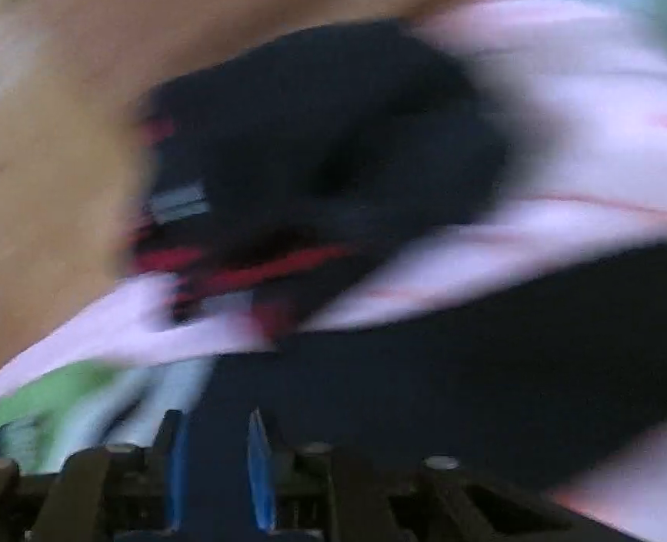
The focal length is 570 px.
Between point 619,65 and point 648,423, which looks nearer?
point 648,423

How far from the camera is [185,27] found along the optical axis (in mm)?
398

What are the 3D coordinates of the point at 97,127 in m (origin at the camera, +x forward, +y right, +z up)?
(0.408, -0.179, 0.114)

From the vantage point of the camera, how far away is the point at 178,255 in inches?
11.76

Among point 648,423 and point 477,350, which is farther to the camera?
point 477,350

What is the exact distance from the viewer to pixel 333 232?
27.7 centimetres

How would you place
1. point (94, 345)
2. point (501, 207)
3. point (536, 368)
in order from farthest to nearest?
point (94, 345), point (501, 207), point (536, 368)

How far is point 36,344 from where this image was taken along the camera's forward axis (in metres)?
0.463

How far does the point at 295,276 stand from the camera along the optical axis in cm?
27.7

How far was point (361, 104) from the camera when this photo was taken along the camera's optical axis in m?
0.281

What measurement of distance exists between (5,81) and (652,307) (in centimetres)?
44.0

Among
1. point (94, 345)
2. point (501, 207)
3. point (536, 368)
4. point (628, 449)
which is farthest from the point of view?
point (94, 345)

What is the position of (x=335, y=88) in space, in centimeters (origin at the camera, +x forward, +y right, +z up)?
(28.7, 0.3, 9.4)

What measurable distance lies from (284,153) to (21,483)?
231mm

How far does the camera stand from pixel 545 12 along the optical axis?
1.206ft

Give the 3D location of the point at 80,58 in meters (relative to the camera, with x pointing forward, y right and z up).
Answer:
(0.385, -0.186, 0.166)

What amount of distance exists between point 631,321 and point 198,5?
0.367 m

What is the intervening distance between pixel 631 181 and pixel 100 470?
0.730 ft

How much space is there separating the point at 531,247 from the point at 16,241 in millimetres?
397

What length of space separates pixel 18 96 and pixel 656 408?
1.462 ft

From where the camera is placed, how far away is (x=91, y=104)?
0.400m

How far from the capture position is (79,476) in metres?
0.077

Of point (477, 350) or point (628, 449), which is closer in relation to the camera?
point (628, 449)
